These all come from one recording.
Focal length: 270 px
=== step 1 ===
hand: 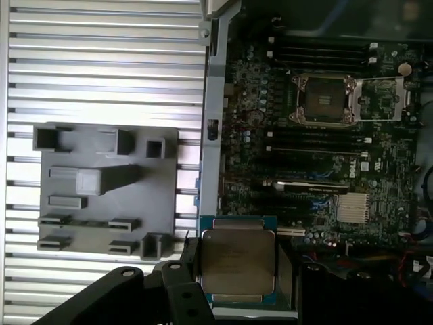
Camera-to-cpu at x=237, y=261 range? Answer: About 156 millimeters.
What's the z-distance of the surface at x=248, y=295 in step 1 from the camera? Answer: About 156 millimeters.
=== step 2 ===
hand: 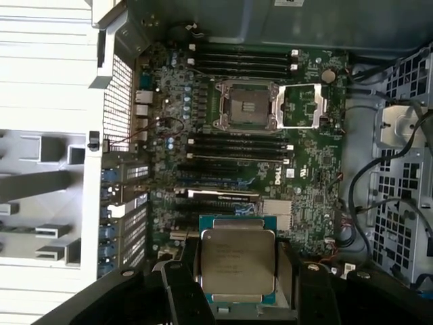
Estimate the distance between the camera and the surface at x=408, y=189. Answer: About 340 millimeters.
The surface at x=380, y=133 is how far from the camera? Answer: About 320 millimeters.
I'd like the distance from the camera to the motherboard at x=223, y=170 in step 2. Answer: About 397 millimeters.
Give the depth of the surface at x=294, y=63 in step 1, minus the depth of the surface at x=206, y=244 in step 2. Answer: 237 millimeters.
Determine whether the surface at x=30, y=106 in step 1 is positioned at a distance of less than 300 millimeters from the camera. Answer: No.
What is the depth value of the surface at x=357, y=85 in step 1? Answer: About 385 millimeters.
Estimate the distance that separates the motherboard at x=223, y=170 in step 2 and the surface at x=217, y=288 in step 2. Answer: About 249 millimeters.
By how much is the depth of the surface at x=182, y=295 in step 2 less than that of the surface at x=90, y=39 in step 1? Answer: 333 millimeters.
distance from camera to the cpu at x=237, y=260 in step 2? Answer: About 156 millimeters.
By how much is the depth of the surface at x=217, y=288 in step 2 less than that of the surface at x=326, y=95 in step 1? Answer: 238 millimeters.
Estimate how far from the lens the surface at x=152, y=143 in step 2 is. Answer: About 400 millimeters.
